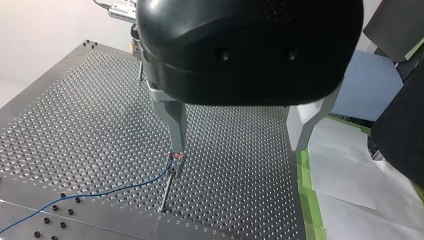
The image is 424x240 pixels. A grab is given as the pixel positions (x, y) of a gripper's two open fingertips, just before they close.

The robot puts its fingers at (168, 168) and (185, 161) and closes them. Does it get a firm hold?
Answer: Yes

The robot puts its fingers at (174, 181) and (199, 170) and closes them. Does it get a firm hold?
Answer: No

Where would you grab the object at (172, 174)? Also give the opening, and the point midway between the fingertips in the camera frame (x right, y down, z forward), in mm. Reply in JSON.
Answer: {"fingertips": [[165, 172], [190, 160]], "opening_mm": 62, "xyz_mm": [-73, 72, 594]}

